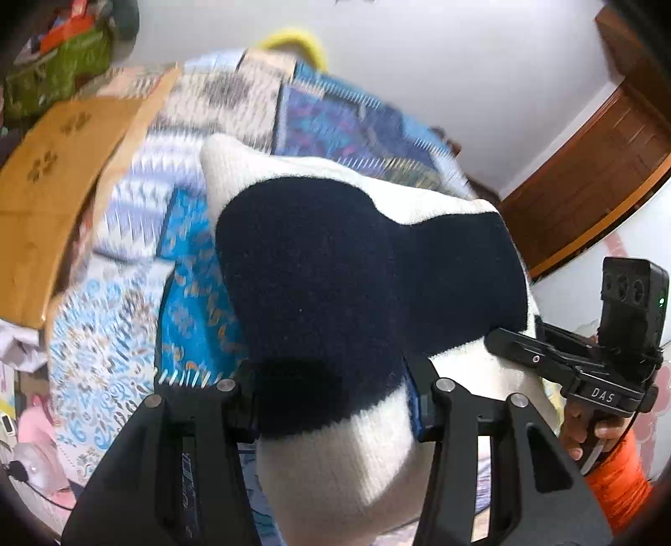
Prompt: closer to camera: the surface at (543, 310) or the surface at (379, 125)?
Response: the surface at (379, 125)

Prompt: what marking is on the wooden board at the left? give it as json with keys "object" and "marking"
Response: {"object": "wooden board", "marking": "dark paw prints"}

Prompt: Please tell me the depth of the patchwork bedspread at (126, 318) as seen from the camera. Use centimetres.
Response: approximately 16.9 centimetres

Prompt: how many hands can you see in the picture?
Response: there's one hand, over on the right side.

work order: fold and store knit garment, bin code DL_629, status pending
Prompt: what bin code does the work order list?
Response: DL_629

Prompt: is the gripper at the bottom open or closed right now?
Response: it's partly open, with its jaws apart around the fabric.

